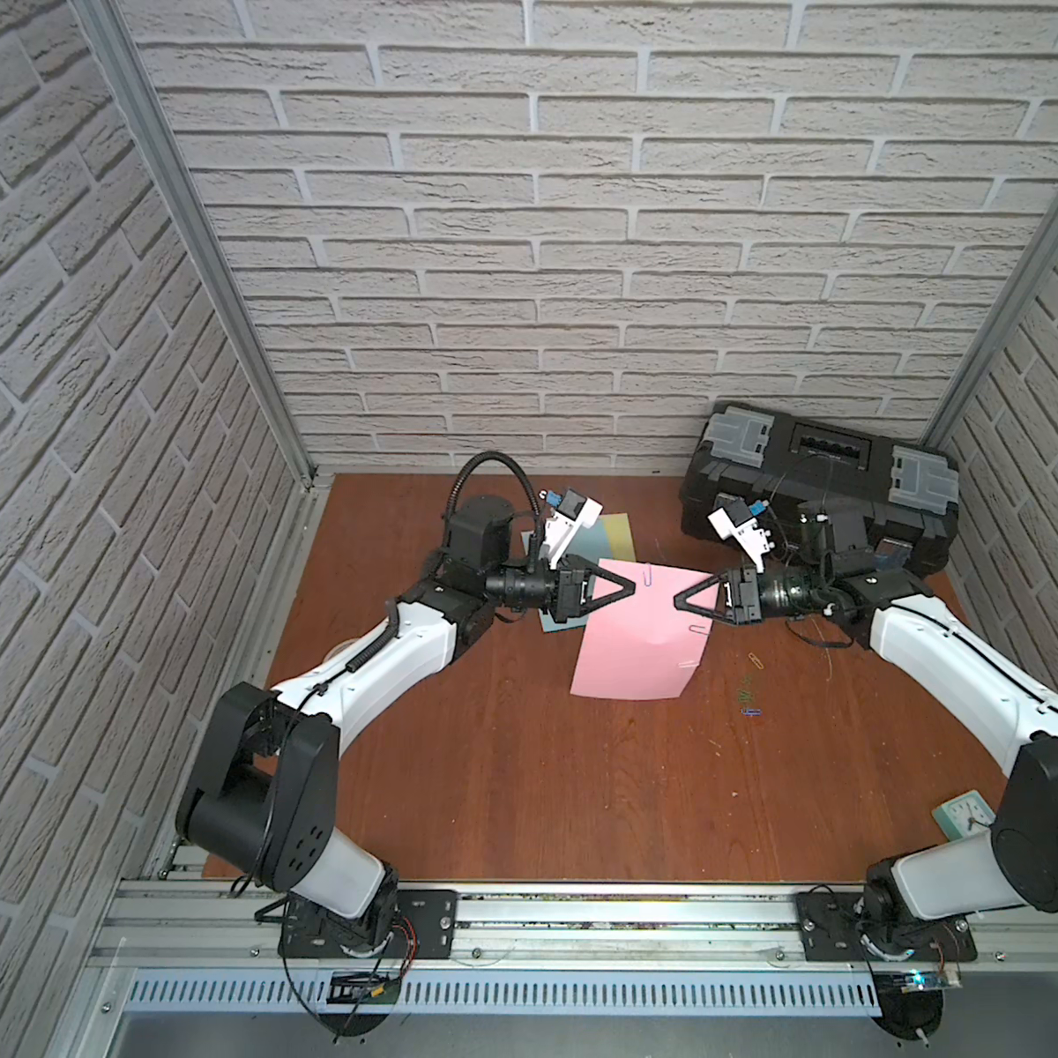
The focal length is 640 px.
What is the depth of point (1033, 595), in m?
0.945
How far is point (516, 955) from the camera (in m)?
0.742
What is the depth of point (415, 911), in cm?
76.0
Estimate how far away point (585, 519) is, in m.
0.717
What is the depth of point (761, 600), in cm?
71.9
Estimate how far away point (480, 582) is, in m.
0.668
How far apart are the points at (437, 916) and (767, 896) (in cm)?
40.1
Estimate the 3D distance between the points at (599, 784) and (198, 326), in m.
0.866
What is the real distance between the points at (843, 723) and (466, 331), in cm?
83.6
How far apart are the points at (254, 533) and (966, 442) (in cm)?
124.5
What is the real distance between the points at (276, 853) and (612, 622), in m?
0.425
